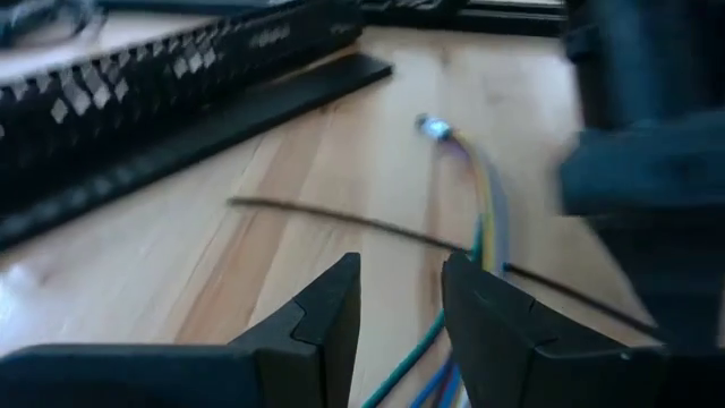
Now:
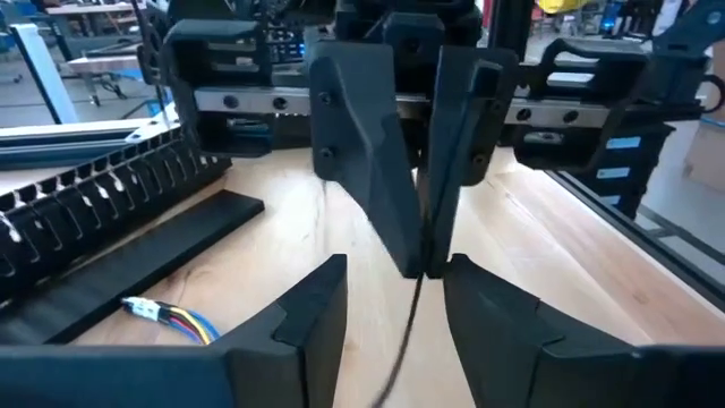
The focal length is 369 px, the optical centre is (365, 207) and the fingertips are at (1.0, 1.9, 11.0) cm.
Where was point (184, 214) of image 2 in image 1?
[324, 67]
